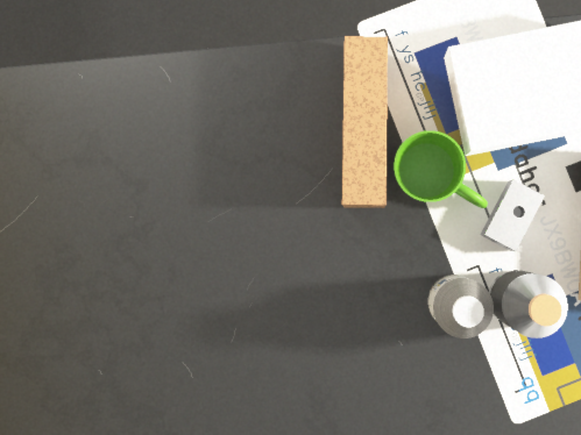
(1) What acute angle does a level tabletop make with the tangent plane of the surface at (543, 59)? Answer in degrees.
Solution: 0
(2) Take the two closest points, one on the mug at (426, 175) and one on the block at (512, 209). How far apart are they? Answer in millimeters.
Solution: 12
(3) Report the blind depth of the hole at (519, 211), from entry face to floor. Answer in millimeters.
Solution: 26
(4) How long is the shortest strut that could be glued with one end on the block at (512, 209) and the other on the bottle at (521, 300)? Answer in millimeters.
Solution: 22
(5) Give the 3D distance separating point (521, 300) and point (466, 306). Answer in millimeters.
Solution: 55
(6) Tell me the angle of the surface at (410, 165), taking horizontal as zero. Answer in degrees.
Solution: 0
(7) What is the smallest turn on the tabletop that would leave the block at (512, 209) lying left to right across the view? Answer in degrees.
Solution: 61
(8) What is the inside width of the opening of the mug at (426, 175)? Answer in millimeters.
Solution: 74
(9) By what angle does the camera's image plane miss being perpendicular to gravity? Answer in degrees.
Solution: 5
